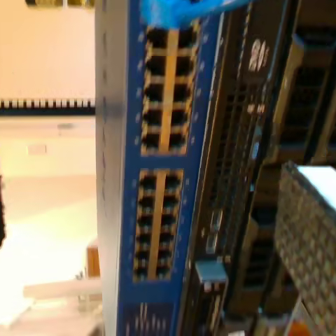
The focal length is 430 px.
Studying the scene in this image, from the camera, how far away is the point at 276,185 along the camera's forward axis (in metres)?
0.26

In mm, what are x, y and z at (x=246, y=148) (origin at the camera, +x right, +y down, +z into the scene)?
(45, -11, 248)

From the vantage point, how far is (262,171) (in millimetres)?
256

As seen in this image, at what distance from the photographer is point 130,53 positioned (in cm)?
21.4

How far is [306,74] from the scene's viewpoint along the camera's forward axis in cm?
22.7

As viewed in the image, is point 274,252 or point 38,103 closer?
point 274,252

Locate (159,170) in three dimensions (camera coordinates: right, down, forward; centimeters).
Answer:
(-0.5, 0.1, 25.2)

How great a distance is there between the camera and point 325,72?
0.747 ft

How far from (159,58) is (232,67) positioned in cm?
3.8

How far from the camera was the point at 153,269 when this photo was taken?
0.29 metres

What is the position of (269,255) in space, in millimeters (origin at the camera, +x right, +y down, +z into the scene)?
(67, 59, 289)

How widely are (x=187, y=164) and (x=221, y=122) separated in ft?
0.11

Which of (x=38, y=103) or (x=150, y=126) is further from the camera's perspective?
(x=38, y=103)

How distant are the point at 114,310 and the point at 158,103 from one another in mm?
171

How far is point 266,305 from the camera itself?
1.024ft

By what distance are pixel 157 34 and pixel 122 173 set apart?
0.273ft

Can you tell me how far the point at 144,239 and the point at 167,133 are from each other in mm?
78

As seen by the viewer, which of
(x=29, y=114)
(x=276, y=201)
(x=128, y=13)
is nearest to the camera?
(x=128, y=13)

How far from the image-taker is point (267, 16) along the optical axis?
0.692ft

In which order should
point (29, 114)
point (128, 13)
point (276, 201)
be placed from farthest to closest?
point (29, 114) > point (276, 201) > point (128, 13)

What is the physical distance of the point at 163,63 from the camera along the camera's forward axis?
0.716 ft

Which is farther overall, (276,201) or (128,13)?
(276,201)

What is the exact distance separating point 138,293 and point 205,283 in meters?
0.05
